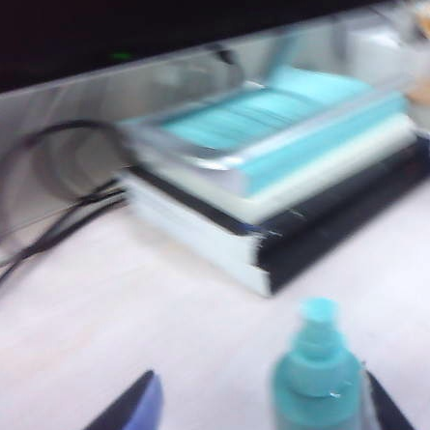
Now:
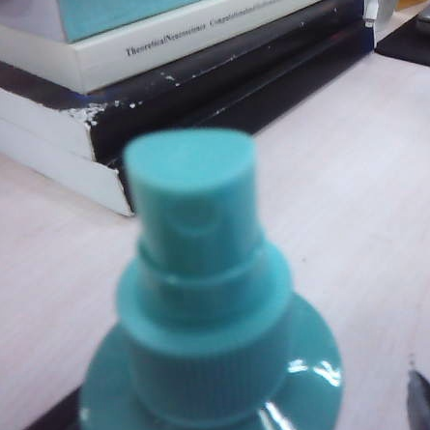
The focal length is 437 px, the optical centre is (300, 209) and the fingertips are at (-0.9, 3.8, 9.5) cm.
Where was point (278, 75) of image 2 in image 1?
[364, 203]
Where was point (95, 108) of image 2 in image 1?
[260, 236]
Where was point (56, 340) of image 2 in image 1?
[234, 365]
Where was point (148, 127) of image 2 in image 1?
[285, 244]
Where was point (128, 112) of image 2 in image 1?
[277, 238]
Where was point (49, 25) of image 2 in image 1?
[240, 190]
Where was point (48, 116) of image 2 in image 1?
[233, 239]
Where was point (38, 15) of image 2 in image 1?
[235, 184]
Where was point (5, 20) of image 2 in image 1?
[215, 184]
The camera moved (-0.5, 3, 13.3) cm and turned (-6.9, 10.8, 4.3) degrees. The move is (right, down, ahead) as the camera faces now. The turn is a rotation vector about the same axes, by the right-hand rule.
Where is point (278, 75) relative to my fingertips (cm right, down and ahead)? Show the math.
In image 1: (364, 203)
Lens distortion: small
Corrected for the turn = (364, 203) rotated by (6.9, -10.8, -4.3) degrees = (279, 149)
Disparity in y = 149 - 75 = 74 px
Pixels from centre = 149 - 209 = -60 px
Depth = (focal length * move down - pixels from centre * move ahead) / disparity = (437 * 3 - (-60) * 13.3) / 74 = (1311 - (-798)) / 74 = 2109 / 74 = 28.5 cm
Right of the camera = (x - centre x) * depth / focal length = (278 - 300) * 28.5 / 437 = -1.4 cm
Down from the camera = (y - centre y) * depth / focal length = (75 - 209) * 28.5 / 437 = -8.7 cm
From the fingertips = (right, down, depth) - fingertips = (-1.4, -8.7, 28.5) - (-0.9, 3.8, 9.5) = (-0.5, -12.5, 19.0) cm
Would the fingertips close on that exact spot? no
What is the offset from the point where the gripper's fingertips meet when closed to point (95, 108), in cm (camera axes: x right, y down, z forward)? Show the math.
In image 1: (260, 236)
Lens distortion: small
Corrected for the turn = (260, 236) rotated by (6.9, -10.8, -4.3) degrees = (175, 189)
Disparity in y = 189 - 108 = 81 px
Pixels from centre = 189 - 209 = -20 px
Depth = (focal length * move down - pixels from centre * move ahead) / disparity = (437 * 3 - (-20) * 13.3) / 81 = (1311 - (-266)) / 81 = 1577 / 81 = 19.5 cm
Right of the camera = (x - centre x) * depth / focal length = (95 - 300) * 19.5 / 437 = -9.1 cm
Down from the camera = (y - centre y) * depth / focal length = (108 - 209) * 19.5 / 437 = -4.5 cm
From the fingertips = (right, down, depth) - fingertips = (-9.1, -4.5, 19.5) - (-0.9, 3.8, 9.5) = (-8.2, -8.3, 10.0) cm
Would the fingertips close on that exact spot? no
